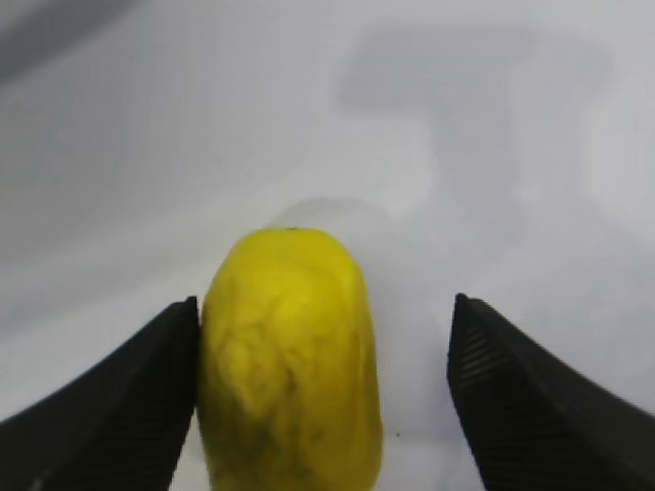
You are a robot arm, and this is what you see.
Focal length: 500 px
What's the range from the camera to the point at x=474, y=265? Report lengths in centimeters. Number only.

17.5

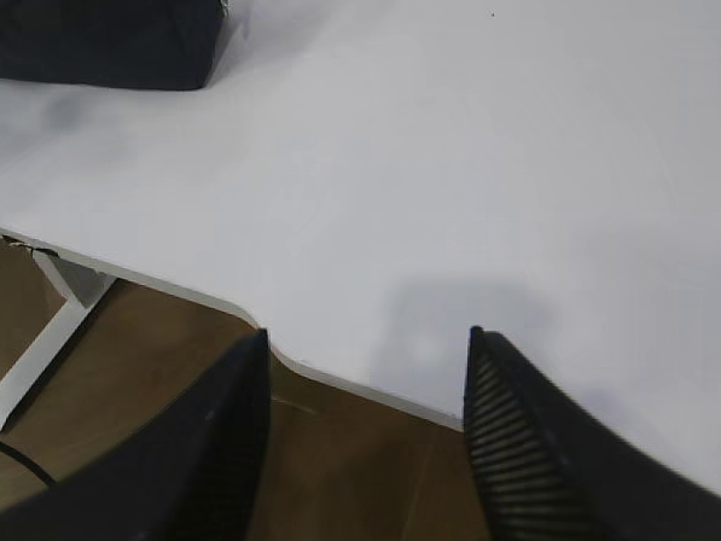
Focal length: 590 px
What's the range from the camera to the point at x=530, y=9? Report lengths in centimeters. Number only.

60.4

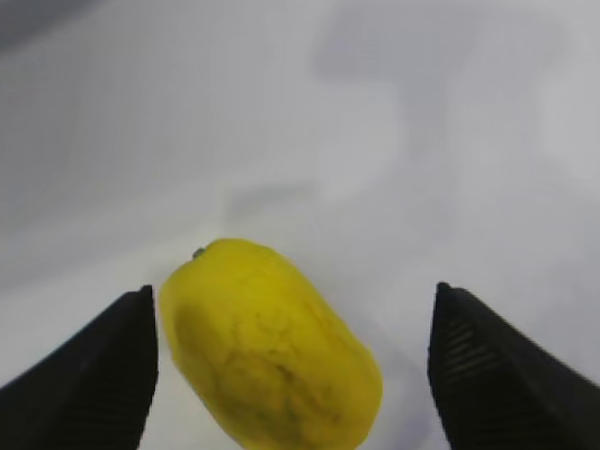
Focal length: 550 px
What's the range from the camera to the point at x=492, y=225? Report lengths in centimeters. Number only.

22.2

